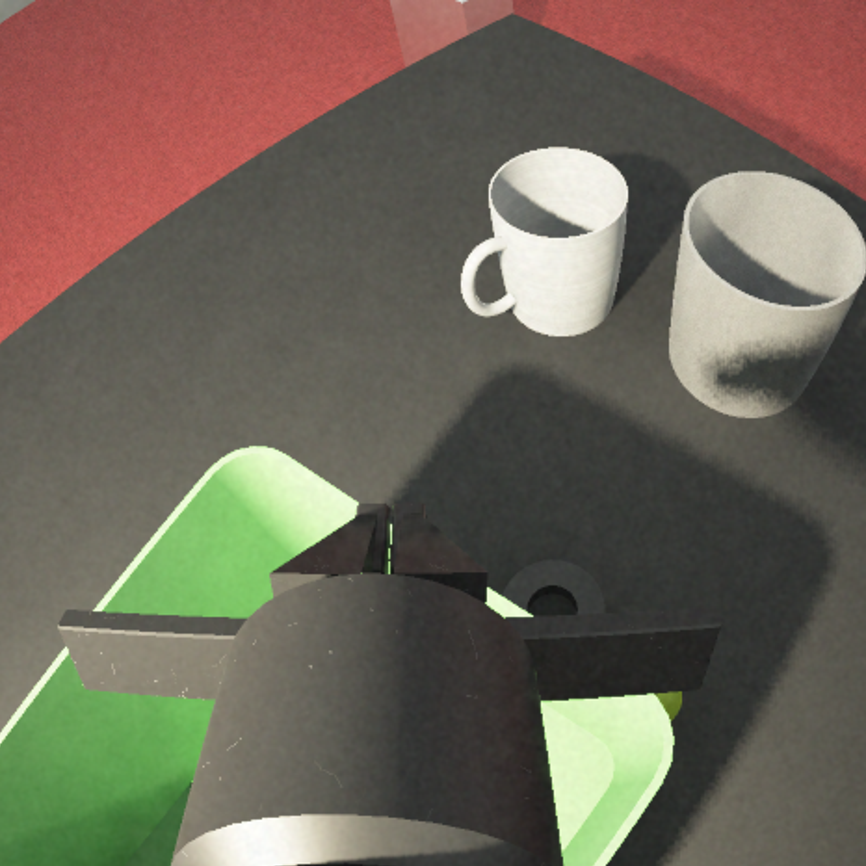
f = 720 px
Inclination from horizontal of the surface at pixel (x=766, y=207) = 89°
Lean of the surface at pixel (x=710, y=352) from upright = 2°
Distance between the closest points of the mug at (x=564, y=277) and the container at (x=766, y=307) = 0.042 metres
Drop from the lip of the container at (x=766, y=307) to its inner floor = 0.125 metres
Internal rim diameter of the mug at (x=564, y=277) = 0.095 metres
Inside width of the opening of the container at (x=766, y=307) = 0.118 metres
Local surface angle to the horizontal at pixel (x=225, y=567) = 90°
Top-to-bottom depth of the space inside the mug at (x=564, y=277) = 0.111 metres
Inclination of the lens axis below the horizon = 59°
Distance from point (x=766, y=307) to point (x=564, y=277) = 0.150 metres
